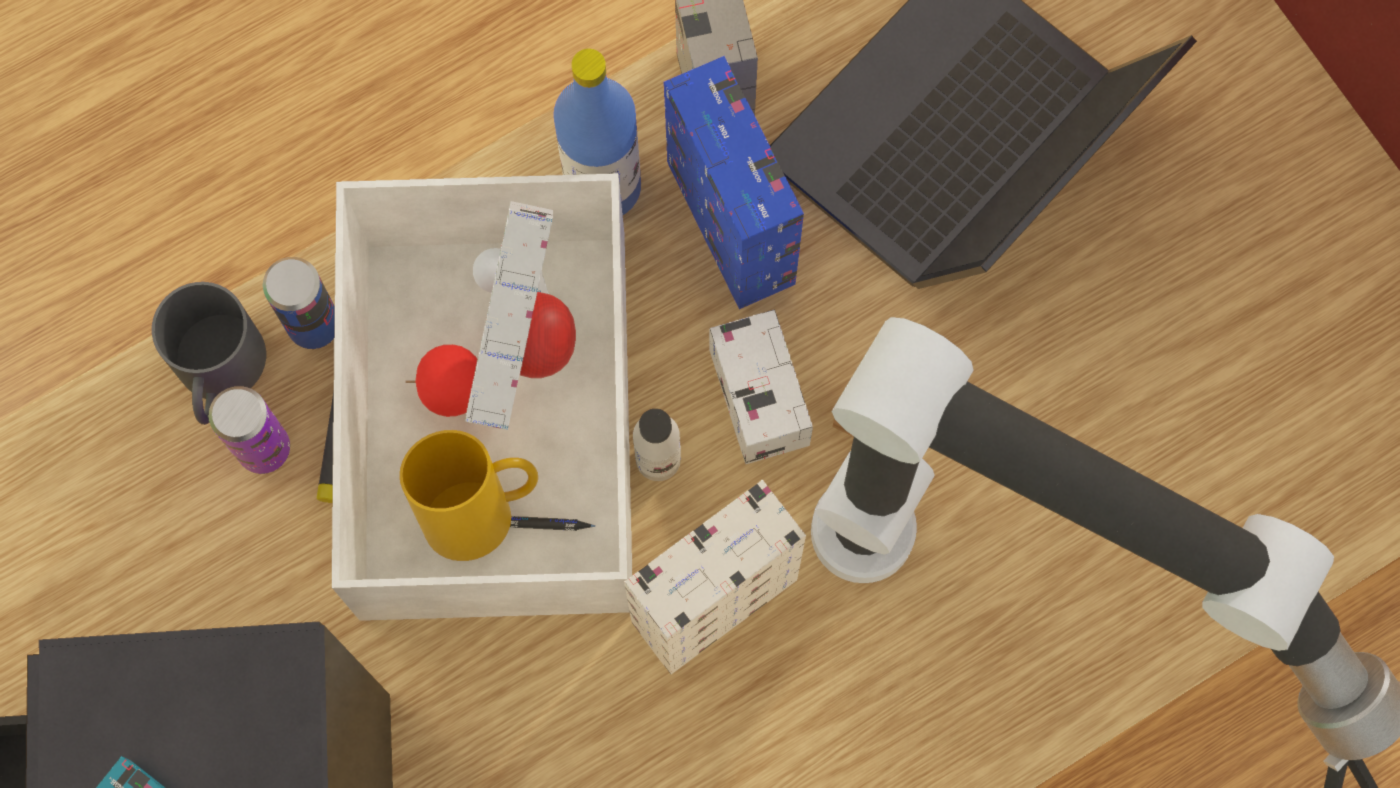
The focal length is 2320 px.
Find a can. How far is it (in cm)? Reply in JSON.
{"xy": [249, 429], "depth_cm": 211.8}
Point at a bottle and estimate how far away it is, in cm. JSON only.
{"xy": [598, 127], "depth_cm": 210.8}
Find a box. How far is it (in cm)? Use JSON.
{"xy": [509, 315], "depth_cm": 207.0}
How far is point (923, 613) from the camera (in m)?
2.207
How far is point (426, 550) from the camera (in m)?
2.221
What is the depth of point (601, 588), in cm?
208.5
